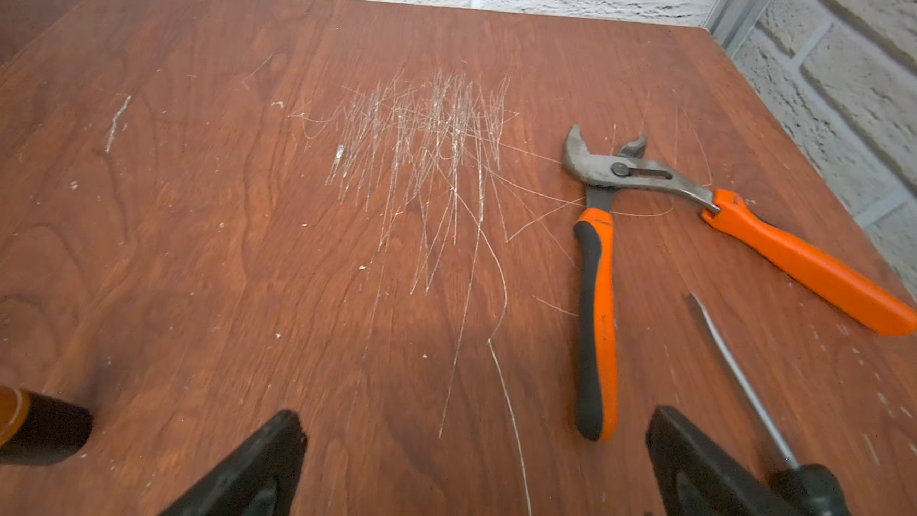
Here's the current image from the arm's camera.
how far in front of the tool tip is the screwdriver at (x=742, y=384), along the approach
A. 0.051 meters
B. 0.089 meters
A

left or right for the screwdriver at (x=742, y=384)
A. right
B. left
A

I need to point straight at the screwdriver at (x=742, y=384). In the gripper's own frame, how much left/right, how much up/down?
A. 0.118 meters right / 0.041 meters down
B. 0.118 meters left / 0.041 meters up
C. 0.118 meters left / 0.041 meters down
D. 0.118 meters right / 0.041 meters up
A

